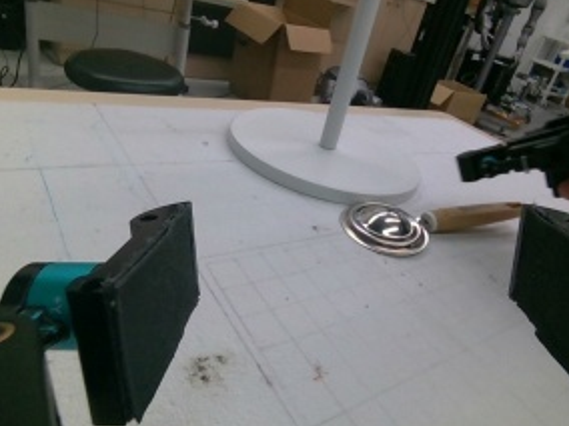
Measured from the camera, is pixel column 343, row 235 farther than pixel column 241, row 317? Yes or no?
Yes.
please estimate depth for the disc near column 387, row 229
In inches, please.
14.2
Distance to pixel column 31, row 137 exceeds distance to pixel column 401, row 313 by how much? In inches, please.
3.4
What's the camera's distance to pixel column 141, row 189? In inches, please.
13.1
Distance of pixel column 117, row 29 from the lens? In inches, please.
77.5
Estimate the camera's range to pixel column 237, row 253. In inches, please.
11.5
